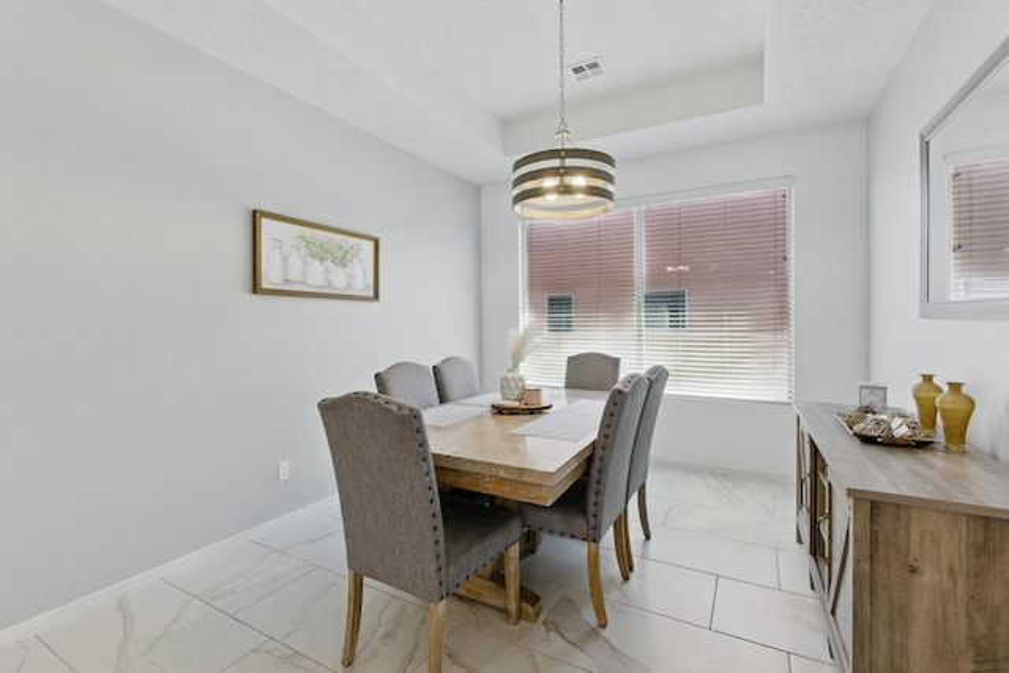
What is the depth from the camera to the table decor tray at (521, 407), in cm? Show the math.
Opposite edges: (490, 406), (551, 408)
Physical span parallel to the image plane ~ 33.6 cm
Span in pixels = sqrt((551 - 490)**2 + (408 - 406)**2) = 61 px
Focal length ~ 460 px
Distance = focal length * physical span / span in pixels = 460 * 33.6 / 61 = 253.4 cm
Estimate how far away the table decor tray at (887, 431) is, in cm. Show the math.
Opposite edges: (844, 426), (936, 433)
Physical span parallel to the image plane ~ 32.7 cm
Span in pixels = sqrt((936 - 844)**2 + (433 - 426)**2) = 92 px
Distance = focal length * physical span / span in pixels = 460 * 32.7 / 92 = 163.5 cm
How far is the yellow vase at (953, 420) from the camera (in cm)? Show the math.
Opposite edges: (955, 381), (955, 451)
Physical span parallel to the image plane ~ 24.3 cm
Span in pixels = 451 - 381 = 70 px
Distance = focal length * physical span / span in pixels = 460 * 24.3 / 70 = 159.7 cm
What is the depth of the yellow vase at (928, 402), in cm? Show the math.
Opposite edges: (931, 373), (922, 429)
Physical span parallel to the image plane ~ 21.9 cm
Span in pixels = sqrt((931 - 922)**2 + (429 - 373)**2) = 57 px
Distance = focal length * physical span / span in pixels = 460 * 21.9 / 57 = 176.7 cm
